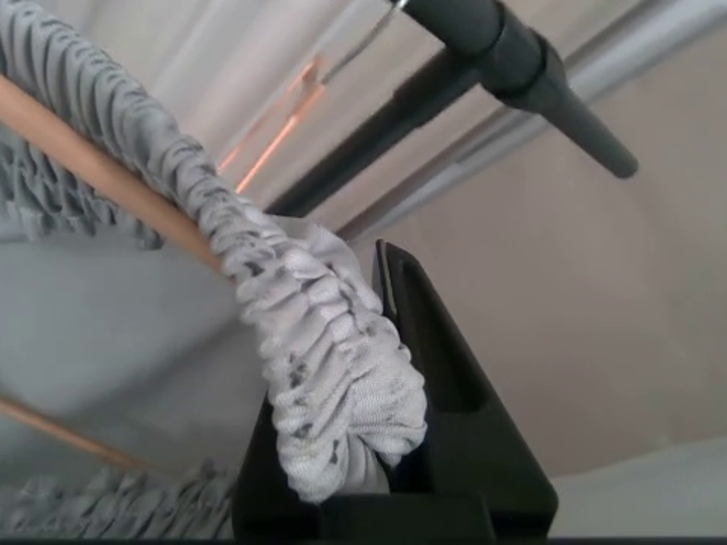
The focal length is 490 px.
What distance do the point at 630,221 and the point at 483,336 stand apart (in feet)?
1.346

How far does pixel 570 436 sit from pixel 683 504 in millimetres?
225

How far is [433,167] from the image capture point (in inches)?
57.11

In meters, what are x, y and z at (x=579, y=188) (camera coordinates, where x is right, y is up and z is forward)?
(0.486, 0.191, 1.155)

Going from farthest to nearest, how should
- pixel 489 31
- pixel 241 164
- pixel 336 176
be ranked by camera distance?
1. pixel 241 164
2. pixel 336 176
3. pixel 489 31

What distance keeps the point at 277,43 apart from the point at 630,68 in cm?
79.3

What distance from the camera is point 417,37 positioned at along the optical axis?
1061 mm

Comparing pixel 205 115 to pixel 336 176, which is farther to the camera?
pixel 205 115

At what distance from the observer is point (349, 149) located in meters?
0.298

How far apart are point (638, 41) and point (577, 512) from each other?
1.077m

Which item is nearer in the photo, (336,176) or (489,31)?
(489,31)

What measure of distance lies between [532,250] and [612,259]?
16.9 cm

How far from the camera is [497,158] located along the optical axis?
128.0cm

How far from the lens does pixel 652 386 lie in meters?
1.040

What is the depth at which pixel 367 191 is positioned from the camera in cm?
153.5

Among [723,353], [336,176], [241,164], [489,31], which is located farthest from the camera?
[241,164]

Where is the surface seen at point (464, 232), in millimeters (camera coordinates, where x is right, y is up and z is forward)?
(257, 104, 1299)

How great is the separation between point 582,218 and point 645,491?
58.1 centimetres

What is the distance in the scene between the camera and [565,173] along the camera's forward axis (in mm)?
1176

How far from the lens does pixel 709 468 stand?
3.240 feet

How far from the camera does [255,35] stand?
937 millimetres

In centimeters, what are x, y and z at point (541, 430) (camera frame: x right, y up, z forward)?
(40.3, -36.1, 115.5)
